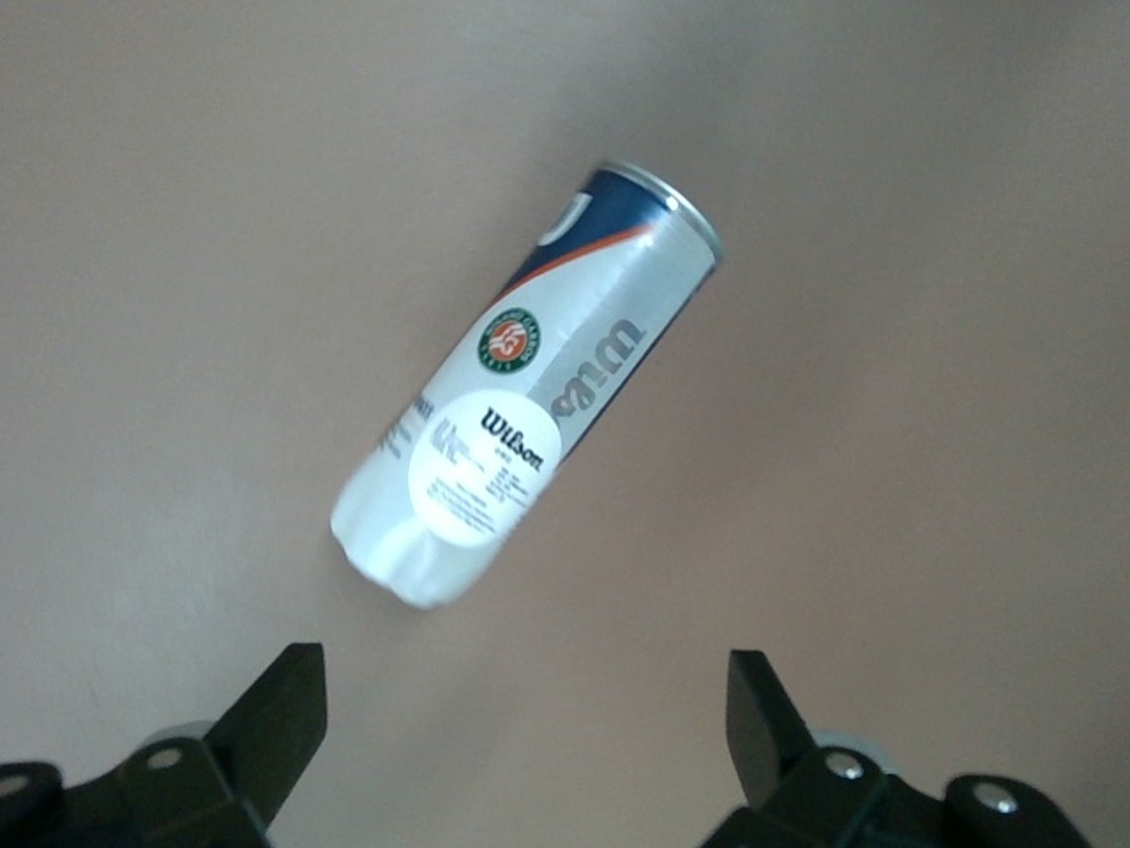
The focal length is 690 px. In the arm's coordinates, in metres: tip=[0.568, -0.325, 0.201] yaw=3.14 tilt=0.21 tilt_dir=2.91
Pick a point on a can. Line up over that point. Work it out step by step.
Can: pixel (429, 507)
Where the gripper would land: (482, 532)
Error right in the image: about -0.022 m
Error up in the image: about 0.013 m
Image right, in the arm's axes = (cos(yaw), sin(yaw)) = (cos(3.14), sin(3.14)) = (-1.000, 0.002)
Image up, in the arm's axes = (-sin(yaw), cos(yaw)) = (-0.002, -1.000)
Move = error right * image right + error up * image up = -0.022 * (-1.000, 0.002) + 0.013 * (-0.002, -1.000) = (0.022, -0.013) m
Target = tip + move = (0.568, -0.325) + (0.022, -0.013) = (0.590, -0.338) m
Distance to move = sqrt(0.022^2 + (-0.013)^2) = 0.026 m
Lined up before moving (within 0.02 m)? 0.026 >= 0.02, so no
